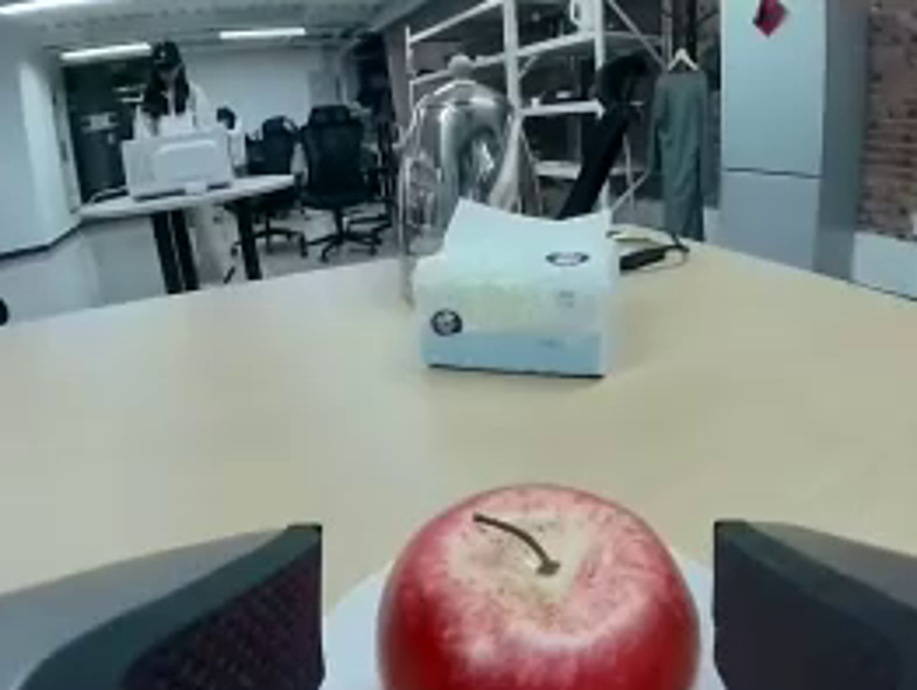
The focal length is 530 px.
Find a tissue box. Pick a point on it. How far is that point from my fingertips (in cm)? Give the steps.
Where the fingertips would meet: at (549, 521), depth ≈ 11.0 cm
Tissue box: at (512, 320), depth ≈ 34.7 cm
Ahead = object depth − fingertip depth = 34.7 − 11.0 = 23.7 cm
Right of the fingertips ≈ -0.8 cm
Down from the fingertips ≈ -2.6 cm
Total distance = √(ahead² + right² + down²) = √(23.7² + (-0.8)² + (-2.6)²) = 23.9 cm
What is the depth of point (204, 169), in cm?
208.8
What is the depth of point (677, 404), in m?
0.311
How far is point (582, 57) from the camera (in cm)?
370.0
